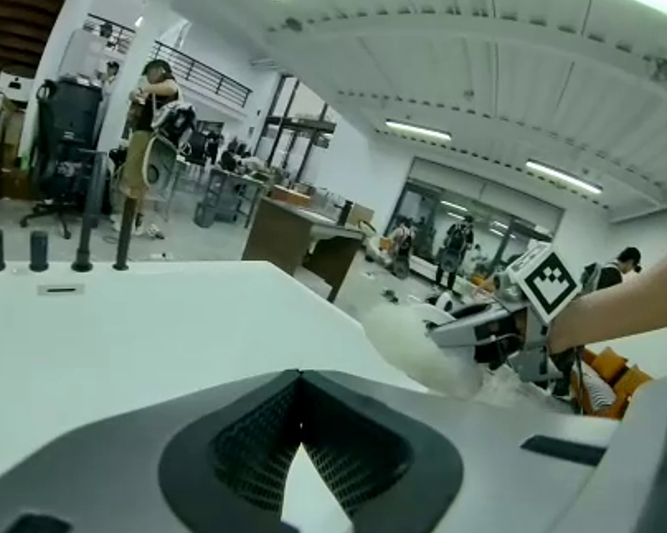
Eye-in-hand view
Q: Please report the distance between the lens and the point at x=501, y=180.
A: 456 centimetres
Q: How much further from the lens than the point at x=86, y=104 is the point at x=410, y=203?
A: 375 centimetres
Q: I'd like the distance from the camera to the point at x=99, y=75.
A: 205 centimetres
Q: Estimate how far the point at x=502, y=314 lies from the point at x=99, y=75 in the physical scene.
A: 487 centimetres
